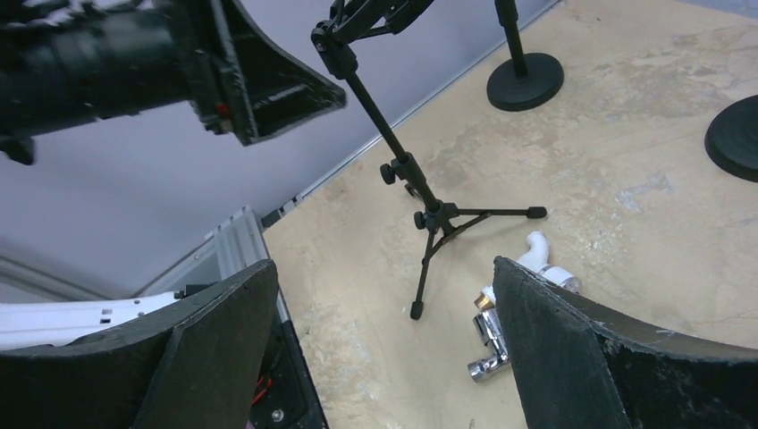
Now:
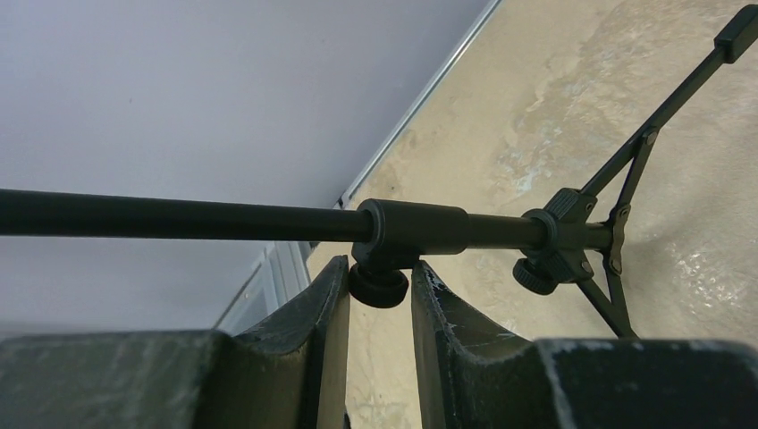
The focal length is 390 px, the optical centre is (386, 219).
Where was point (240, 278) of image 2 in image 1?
[193, 243]
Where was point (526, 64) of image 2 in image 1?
[431, 140]
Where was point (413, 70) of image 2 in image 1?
[364, 128]
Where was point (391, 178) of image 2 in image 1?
[342, 185]
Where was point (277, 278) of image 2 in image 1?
[232, 246]
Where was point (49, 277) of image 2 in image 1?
[48, 197]
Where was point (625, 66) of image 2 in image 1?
[473, 150]
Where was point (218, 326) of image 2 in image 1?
[154, 283]
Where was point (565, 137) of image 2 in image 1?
[444, 175]
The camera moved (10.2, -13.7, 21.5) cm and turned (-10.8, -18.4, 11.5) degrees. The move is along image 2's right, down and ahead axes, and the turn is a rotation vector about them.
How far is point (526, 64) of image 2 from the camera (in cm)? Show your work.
Same point in image 1: (431, 140)
Lens distortion: small
Without the rotation = (431, 140) rotated by (10.8, 18.4, -11.5) degrees = (546, 25)
Parallax in y = 25 − 64 = -39 px
Pixels from centre = 25 − 219 = -194 px
Depth = (focal length × move down − pixels from centre × move ahead) / parallax = (390 × (-13.7) − (-194) × 21.5) / (-39) = (-5343 − (-4171)) / (-39) = -1172 / (-39) = 30.1 cm
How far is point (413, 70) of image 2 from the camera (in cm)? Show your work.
Same point in image 1: (364, 128)
Lens distortion: small
Without the rotation = (364, 128) rotated by (10.8, 18.4, -11.5) degrees = (466, 36)
Parallax in x = 466 − 413 = 53 px
Pixels from centre = 466 − 386 = 80 px
Depth = (focal length × move right − pixels from centre × move ahead) / parallax = (390 × 10.2 − 80 × 21.5) / 53 = (3978 − 1720) / 53 = 2258 / 53 = 42.6 cm
